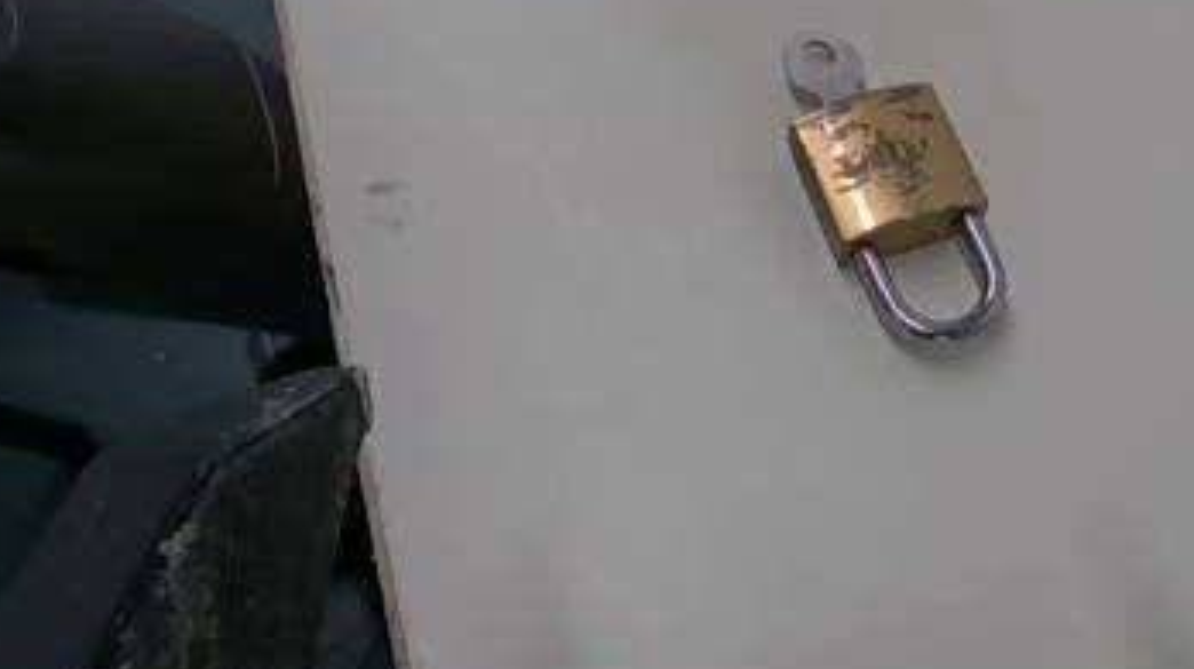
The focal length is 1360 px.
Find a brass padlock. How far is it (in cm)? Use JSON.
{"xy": [886, 169], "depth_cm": 20.2}
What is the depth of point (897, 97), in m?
0.208
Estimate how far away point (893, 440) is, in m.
0.194
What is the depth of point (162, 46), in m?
0.421
